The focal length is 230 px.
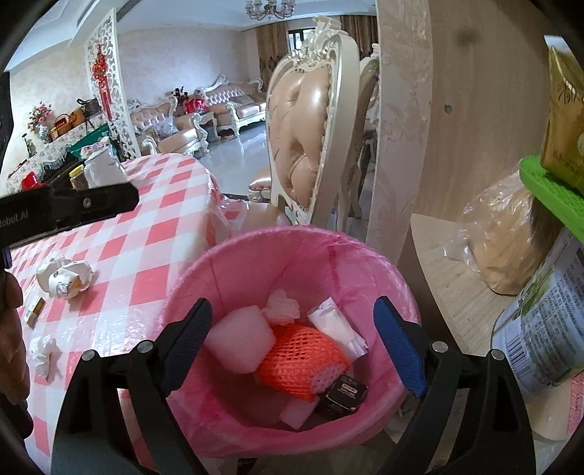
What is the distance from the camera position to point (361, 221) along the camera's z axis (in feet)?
5.30

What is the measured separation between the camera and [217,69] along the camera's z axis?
3537 millimetres

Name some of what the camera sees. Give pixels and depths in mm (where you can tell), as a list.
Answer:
- bin (292, 234): 269 mm
- small yellow wrapper (35, 311)
- small black box (343, 396): 209 mm
- crushed paper cup (66, 280)
- crumpled tissue (42, 353)
- orange foam net (303, 356)

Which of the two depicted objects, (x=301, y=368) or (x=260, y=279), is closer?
(x=301, y=368)

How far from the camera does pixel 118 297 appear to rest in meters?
0.22

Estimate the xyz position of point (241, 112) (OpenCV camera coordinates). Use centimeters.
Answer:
(-95.9, -233.5, 352.6)

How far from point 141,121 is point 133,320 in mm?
3475

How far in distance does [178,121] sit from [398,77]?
3.44 m

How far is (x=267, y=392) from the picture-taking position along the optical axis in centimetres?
24.5

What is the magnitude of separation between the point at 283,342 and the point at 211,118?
394.0 centimetres

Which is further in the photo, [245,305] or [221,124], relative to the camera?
[221,124]

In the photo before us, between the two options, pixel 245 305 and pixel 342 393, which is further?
pixel 245 305

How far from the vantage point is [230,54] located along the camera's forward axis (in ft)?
11.96

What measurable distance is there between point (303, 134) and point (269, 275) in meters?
0.29

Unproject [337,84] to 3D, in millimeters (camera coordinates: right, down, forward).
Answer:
(66, -240, 281)

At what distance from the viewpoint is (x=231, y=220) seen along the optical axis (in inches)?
29.77

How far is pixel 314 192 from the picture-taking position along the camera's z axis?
17.60 inches

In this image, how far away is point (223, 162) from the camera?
2836 mm
